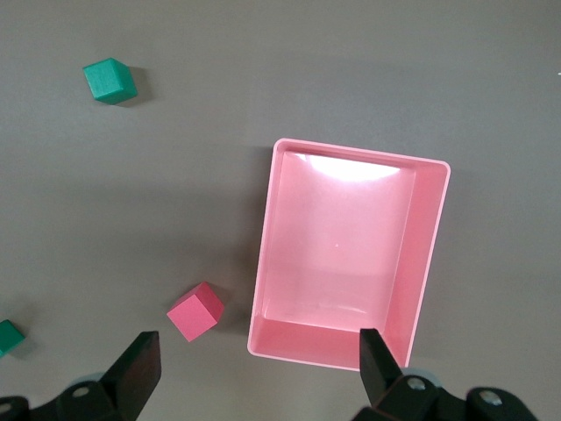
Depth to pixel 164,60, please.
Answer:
53.9 cm
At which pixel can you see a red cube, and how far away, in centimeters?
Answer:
195,311, 53.8 cm
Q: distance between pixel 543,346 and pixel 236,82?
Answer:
68.8 cm
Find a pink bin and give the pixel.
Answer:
422,254
